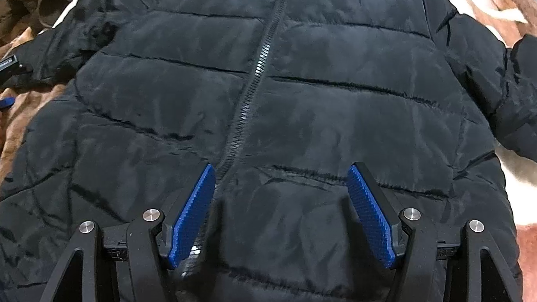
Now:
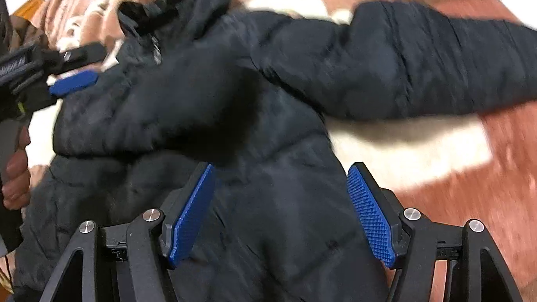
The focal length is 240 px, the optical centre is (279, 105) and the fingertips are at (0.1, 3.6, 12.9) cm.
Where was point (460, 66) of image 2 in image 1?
out of view
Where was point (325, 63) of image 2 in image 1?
[511, 84]
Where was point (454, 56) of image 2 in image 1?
out of view
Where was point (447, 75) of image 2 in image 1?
out of view
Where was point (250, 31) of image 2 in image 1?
[426, 5]
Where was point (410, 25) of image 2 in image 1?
out of view
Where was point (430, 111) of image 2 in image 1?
out of view
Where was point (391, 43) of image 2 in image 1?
out of view
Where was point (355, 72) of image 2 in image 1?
[535, 107]
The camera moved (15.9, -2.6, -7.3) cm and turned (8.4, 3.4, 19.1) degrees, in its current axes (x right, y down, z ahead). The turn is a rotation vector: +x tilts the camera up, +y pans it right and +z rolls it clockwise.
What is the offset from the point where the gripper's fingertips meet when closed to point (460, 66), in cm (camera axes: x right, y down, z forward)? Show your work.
Match in image 1: out of view, so can't triangulate
Depth ≈ 20.8 cm
Right of the camera ≈ 20.0 cm
Down from the camera ≈ -4.3 cm
From the fingertips = (right, down, depth) - fingertips = (20.0, -4.3, 20.8) - (0.1, 3.6, 12.9) = (19.9, -7.9, 7.9) cm
Between the fingers? no
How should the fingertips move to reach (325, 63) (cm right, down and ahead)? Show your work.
Match in image 1: (511, 84)
Lens distortion: too large to triangulate
Depth ≈ 24.7 cm
Right of the camera ≈ 4.8 cm
Down from the camera ≈ -4.5 cm
From the fingertips = (right, down, depth) - fingertips = (4.8, -4.5, 24.7) - (0.1, 3.6, 12.9) = (4.7, -8.1, 11.8) cm
Between the fingers? no
